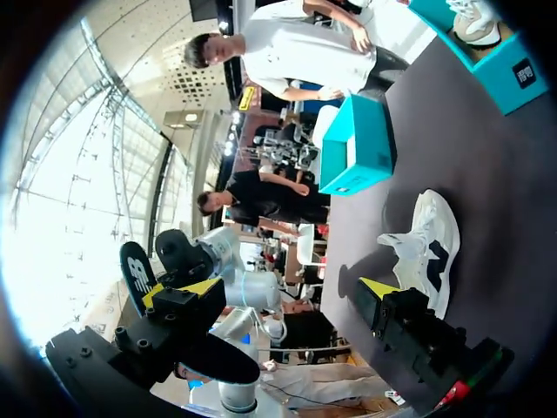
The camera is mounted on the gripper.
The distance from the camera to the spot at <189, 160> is 552 cm.
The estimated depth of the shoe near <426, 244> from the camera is 26 cm.
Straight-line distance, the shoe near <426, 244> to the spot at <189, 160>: 676 cm.
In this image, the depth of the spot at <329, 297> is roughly 91 cm.
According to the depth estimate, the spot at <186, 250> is 27 cm from the camera.
